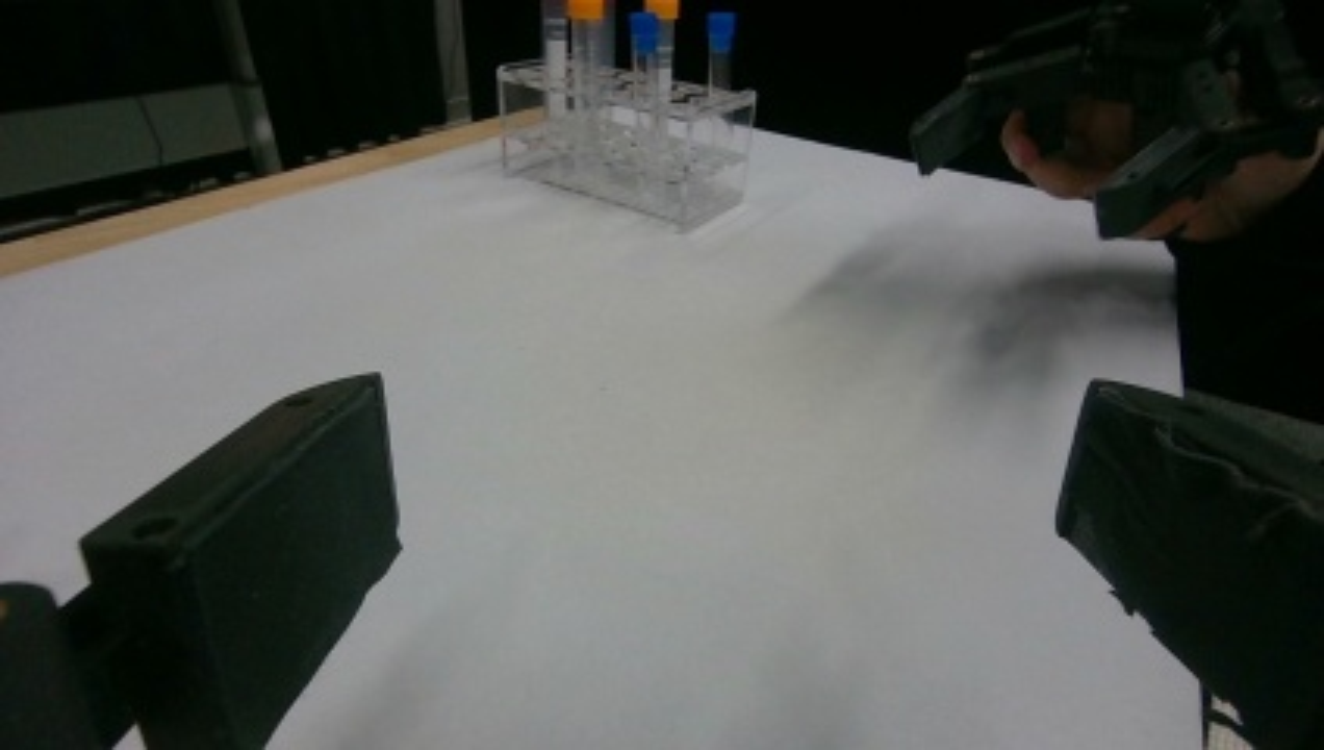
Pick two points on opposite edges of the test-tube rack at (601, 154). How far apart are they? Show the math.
True size ≈ 17.4 cm
Opposite edges: (504, 125), (744, 165)
Size in the image = sqrt((744 - 504)^2 + (165 - 125)^2) = 243 px
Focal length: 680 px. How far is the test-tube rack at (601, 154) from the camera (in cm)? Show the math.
Distance = focal length * true size / size in the image = 680 * 17.4 / 243 = 48.7 cm
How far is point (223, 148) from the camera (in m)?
1.600
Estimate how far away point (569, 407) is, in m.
0.272
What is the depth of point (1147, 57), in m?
0.274
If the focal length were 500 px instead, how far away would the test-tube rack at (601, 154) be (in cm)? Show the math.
Distance = focal length * true size / size in the image = 500 * 17.4 / 243 = 35.8 cm
